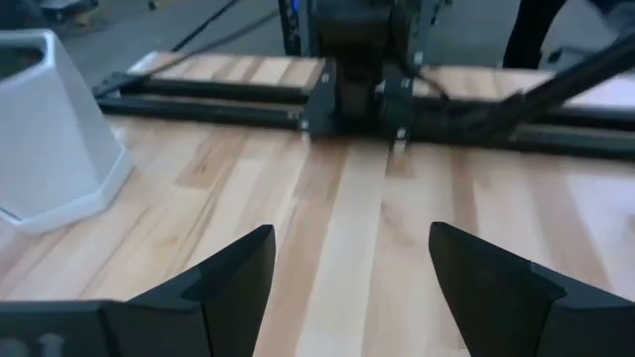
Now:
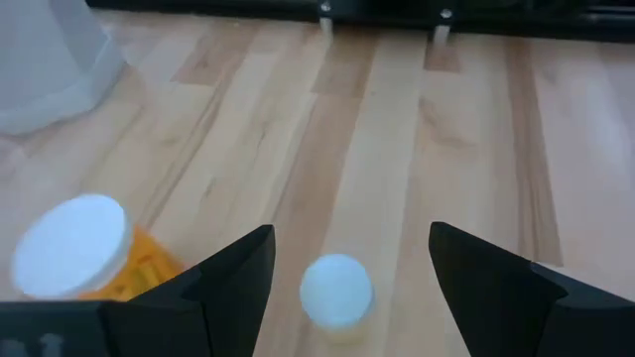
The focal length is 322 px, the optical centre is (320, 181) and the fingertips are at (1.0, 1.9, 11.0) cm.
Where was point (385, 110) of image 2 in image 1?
[353, 213]
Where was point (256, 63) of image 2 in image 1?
[246, 168]
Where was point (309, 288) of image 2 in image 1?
out of view
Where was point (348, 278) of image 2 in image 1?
out of view
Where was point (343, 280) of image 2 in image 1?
out of view
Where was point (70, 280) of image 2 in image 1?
out of view
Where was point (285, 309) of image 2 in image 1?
out of view
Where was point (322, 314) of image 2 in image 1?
out of view
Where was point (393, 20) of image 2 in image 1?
[360, 135]
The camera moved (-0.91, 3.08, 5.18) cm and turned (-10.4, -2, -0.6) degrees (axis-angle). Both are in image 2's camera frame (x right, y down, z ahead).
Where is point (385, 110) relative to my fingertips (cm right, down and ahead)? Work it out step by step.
In image 1: (353, 213)
Lens distortion: small
With the camera's turn undone = (353, 213) rotated by (10.4, 2, 0.6) degrees = (364, 155)
Shift in y = 155 − 110 = 45 px
Pixels from centre = 155 − 181 = -26 px
Depth = (focal length × move down − pixels from centre × move ahead) ÷ shift = (322 × 3.08 − (-26) × 5.18) ÷ 45 = (991.76 − (-134.68)) ÷ 45 = 1126.44 ÷ 45 = 25.0 cm
Right of the camera = (x − centre x) × depth ÷ focal length = (385 − 320) × 25.0 ÷ 322 = 5.0 cm
Down from the camera = (y − centre y) × depth ÷ focal length = (110 − 181) × 25.0 ÷ 322 = -5.5 cm
Offset = (right, down, depth) − fingertips = (5.0, -5.5, 25.0) − (1.0, 1.9, 11.0) = (4.0, -7.4, 14.0) cm
If I closed now, would that point be between the fingertips? no
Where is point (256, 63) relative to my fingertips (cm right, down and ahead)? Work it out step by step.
In image 1: (246, 168)
Lens distortion: small
With the camera's turn undone = (246, 168) rotated by (10.4, 2, 0.6) degrees = (257, 108)
Shift in y = 108 − 63 = 45 px
Pixels from centre = 108 − 181 = -73 px
Depth = (focal length × move down − pixels from centre × move ahead) ÷ shift = (322 × 3.08 − (-73) × 5.18) ÷ 45 = (991.76 − (-378.14)) ÷ 45 = 1369.9 ÷ 45 = 30.4 cm
Right of the camera = (x − centre x) × depth ÷ focal length = (256 − 320) × 30.4 ÷ 322 = -6.0 cm
Down from the camera = (y − centre y) × depth ÷ focal length = (63 − 181) × 30.4 ÷ 322 = -11.1 cm
Offset = (right, down, depth) − fingertips = (-6.0, -11.1, 30.4) − (1.0, 1.9, 11.0) = (-7.0, -13.0, 19.4) cm
If I closed now, would that point be between the fingertips? no
